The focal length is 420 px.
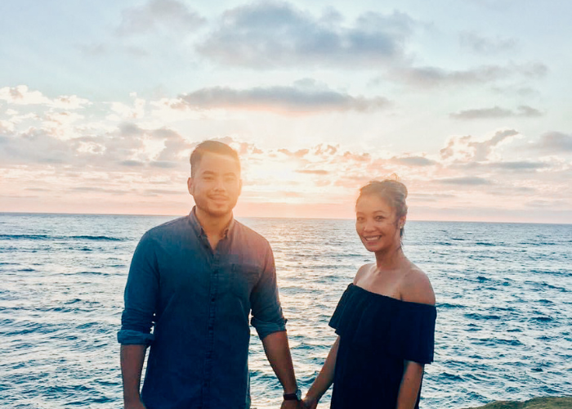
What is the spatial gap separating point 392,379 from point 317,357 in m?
10.6

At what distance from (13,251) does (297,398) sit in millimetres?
49713

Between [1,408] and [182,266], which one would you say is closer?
[182,266]

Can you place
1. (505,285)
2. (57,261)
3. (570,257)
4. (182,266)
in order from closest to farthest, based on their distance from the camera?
(182,266) → (505,285) → (57,261) → (570,257)

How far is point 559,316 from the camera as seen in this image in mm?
20250

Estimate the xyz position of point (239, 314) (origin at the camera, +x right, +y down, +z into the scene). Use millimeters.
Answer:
(-315, 750, 2854)

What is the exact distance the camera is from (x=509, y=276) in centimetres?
3447

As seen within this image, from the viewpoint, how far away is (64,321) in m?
16.5

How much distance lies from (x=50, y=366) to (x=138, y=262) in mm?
11395

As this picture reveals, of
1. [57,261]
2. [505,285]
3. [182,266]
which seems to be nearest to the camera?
[182,266]

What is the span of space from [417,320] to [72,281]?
27.7 meters

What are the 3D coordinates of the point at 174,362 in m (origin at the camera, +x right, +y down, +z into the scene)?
(-0.73, 1.04, 2.74)

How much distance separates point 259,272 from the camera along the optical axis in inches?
118

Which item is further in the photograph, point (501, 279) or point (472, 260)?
point (472, 260)

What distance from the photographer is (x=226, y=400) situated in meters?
2.80

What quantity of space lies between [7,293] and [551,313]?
27.9 metres

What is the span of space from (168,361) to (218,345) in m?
0.34

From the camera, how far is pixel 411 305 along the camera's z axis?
2861mm

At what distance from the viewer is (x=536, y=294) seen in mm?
26203

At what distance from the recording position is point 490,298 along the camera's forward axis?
24.0 metres

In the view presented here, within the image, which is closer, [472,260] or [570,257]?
[472,260]

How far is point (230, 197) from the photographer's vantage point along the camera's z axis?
2922 millimetres

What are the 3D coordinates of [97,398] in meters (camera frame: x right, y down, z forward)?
(-4.41, 4.55, 9.80)
